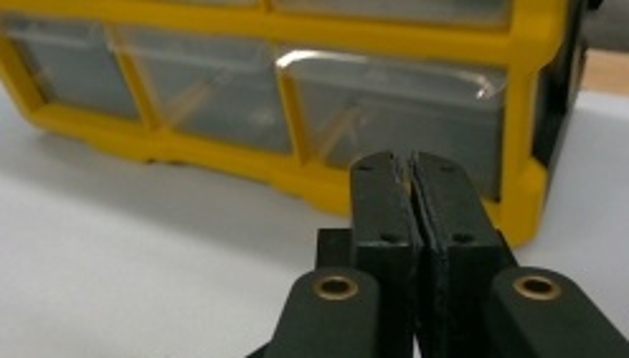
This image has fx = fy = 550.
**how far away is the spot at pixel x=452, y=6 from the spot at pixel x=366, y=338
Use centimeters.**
18.3

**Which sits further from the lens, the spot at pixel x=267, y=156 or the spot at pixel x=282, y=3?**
spot at pixel x=267, y=156

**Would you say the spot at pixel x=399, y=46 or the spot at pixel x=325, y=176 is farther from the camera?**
spot at pixel x=325, y=176

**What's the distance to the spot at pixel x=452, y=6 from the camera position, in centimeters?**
21.5

